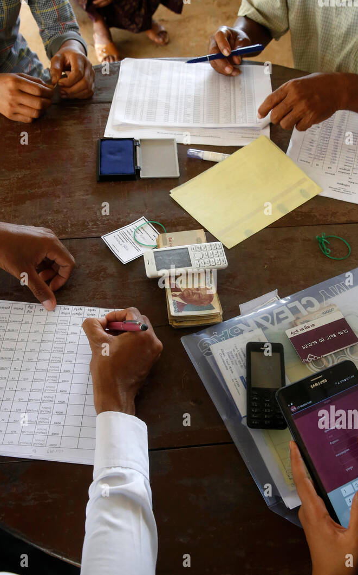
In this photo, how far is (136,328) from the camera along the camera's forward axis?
0.92 metres

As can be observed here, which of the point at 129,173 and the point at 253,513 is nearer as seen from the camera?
the point at 253,513

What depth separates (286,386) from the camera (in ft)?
2.67

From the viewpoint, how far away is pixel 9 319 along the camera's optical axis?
99cm

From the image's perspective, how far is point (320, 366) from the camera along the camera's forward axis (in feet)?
3.01

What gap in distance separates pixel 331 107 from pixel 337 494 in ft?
2.91

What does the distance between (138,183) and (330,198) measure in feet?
1.48

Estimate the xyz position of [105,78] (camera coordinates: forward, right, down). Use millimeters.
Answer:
(1410, -203, -579)

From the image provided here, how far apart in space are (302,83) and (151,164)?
41 centimetres

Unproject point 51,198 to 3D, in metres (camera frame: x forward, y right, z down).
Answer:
(1.17, -0.29, -0.20)

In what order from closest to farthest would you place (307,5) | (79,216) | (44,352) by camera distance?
(44,352) < (79,216) < (307,5)

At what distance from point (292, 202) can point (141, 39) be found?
2.27m

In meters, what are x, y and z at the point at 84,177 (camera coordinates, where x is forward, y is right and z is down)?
(1.21, -0.22, -0.26)

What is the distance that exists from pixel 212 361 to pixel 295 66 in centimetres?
123

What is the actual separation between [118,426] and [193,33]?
111 inches

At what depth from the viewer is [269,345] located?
3.05ft

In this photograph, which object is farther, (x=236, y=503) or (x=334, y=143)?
(x=334, y=143)

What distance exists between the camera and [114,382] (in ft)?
2.84

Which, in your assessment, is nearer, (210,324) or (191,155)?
(210,324)

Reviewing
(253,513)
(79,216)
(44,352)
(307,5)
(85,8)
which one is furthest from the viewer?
(85,8)

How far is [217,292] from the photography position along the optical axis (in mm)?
1025

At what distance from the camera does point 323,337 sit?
37.0 inches

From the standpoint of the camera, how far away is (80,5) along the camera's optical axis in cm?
263
